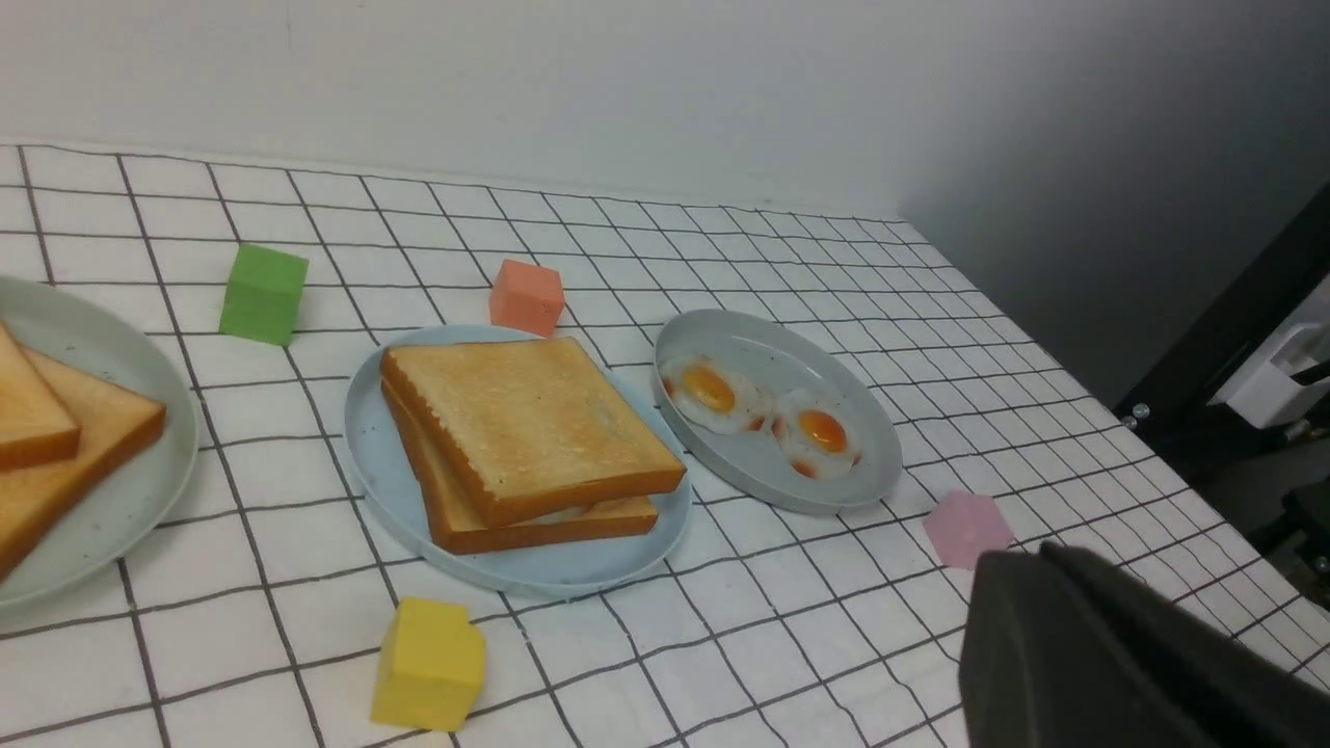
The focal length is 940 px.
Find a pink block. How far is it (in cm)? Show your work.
Location: (967, 528)
Edges: (934, 547), (997, 508)
Size in the image = √((997 − 934)² + (547 − 508)²) = 74 px
True size ≈ 4.7 cm
Distance from the camera = focal length × true size / size in the image = 940 × 4.7 / 74 = 59.7 cm
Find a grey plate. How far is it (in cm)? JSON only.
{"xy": [750, 344], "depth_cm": 69.4}
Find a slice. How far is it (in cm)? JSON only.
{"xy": [542, 437], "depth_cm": 45.6}
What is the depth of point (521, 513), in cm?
41.9
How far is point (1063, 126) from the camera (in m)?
1.104
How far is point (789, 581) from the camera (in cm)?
52.4
